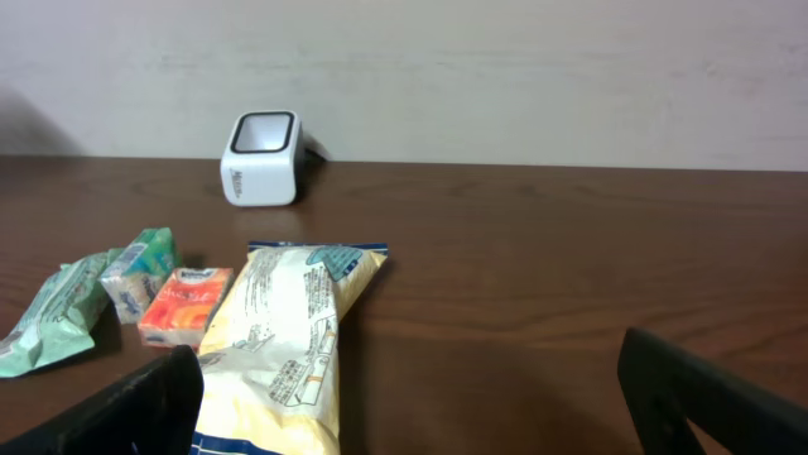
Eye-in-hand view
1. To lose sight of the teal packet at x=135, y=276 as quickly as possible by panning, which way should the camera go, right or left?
Right
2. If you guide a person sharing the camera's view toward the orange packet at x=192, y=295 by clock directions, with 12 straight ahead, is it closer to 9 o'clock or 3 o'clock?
9 o'clock
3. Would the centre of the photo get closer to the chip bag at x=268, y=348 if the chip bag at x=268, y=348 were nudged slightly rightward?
Yes
